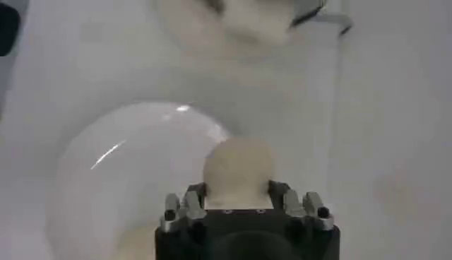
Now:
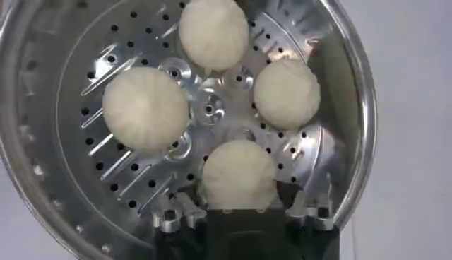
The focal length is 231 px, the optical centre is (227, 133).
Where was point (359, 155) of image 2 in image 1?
out of view
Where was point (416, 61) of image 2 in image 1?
out of view
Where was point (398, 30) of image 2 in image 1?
out of view
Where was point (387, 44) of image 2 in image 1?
out of view
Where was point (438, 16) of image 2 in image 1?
out of view
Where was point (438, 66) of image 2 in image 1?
out of view
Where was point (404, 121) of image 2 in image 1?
out of view
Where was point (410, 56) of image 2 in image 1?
out of view
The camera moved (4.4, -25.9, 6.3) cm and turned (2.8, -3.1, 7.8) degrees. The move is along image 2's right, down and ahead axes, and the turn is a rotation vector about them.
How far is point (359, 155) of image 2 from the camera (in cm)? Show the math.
Match in image 1: out of view, so can't triangulate
Estimated depth ≈ 20.4 cm
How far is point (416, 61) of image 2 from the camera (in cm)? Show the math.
Match in image 1: out of view, so can't triangulate
Estimated depth ≈ 35.9 cm
